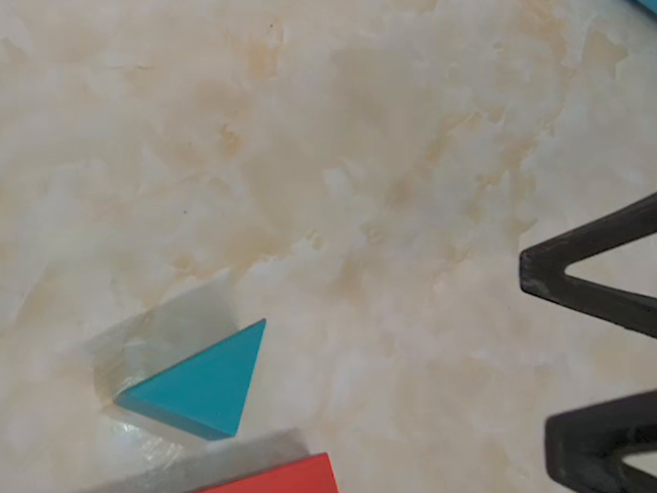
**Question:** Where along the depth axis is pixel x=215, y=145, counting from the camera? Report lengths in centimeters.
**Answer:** Maybe 28.3 cm.

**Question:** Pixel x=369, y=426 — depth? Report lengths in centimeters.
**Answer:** 27.4 cm.

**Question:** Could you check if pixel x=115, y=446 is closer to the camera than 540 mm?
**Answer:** Yep.

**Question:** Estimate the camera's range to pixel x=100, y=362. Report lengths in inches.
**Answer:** Pixel x=100, y=362 sits about 9.2 in away.

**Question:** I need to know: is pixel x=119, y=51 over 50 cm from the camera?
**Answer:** Nope.

